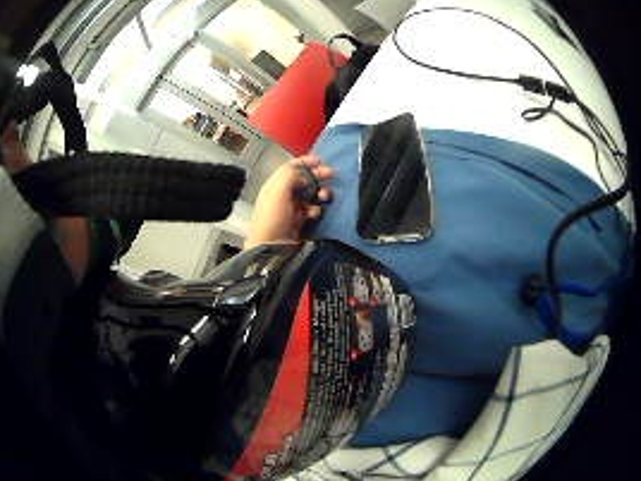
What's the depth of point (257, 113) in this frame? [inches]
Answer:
It's about 21.1 in away.
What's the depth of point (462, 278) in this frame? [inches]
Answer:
It's about 3.8 in away.
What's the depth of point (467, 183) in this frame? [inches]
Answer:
It's about 4.2 in away.
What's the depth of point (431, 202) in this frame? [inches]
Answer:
It's about 4.7 in away.
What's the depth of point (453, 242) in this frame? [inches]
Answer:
It's about 4.1 in away.
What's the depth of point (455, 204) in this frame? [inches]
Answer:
It's about 4.3 in away.
